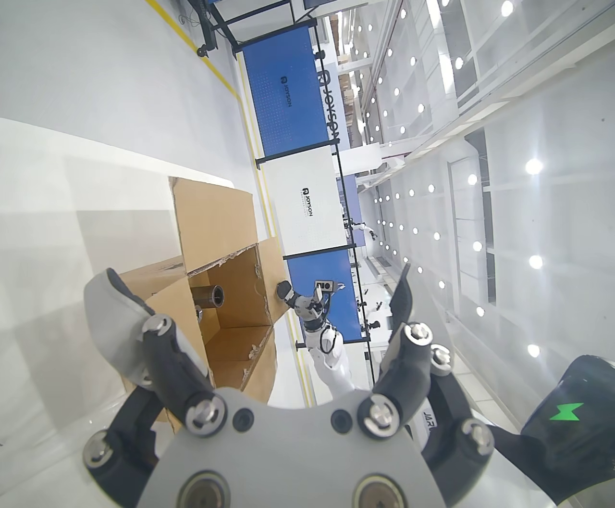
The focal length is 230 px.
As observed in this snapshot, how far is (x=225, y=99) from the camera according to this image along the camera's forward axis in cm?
245.0

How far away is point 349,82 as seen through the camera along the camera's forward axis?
6319mm

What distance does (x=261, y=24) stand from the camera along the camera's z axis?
2.552 m

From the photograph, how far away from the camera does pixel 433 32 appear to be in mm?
4170

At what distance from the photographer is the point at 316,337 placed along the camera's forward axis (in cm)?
64.6

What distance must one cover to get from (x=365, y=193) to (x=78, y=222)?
7.703 meters

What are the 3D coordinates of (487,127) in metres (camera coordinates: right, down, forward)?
(3.669, -2.481, 4.100)

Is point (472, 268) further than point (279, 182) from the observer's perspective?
Yes

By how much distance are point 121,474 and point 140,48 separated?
2.001m

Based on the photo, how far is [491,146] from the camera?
4104mm

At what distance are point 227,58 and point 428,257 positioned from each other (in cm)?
645.1

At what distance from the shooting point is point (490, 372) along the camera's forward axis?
4668mm

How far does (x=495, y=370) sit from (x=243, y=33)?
7313 millimetres

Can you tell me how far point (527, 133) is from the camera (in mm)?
3391

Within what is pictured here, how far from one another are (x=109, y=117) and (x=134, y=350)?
1.457 metres

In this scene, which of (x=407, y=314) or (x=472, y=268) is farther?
(x=472, y=268)

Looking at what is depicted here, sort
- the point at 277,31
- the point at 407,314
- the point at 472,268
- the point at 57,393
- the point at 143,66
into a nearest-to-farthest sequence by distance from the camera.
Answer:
the point at 407,314
the point at 57,393
the point at 143,66
the point at 277,31
the point at 472,268

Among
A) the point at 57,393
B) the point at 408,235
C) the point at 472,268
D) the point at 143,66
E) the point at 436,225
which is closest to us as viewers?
the point at 57,393

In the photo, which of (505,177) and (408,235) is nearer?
(505,177)

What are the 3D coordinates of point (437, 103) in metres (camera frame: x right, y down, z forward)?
(3.004, -3.228, 4.597)

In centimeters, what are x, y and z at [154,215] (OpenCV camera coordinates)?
(-28.3, -8.7, 46.2)

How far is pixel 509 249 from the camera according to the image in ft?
13.417

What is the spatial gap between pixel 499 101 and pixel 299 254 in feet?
13.282
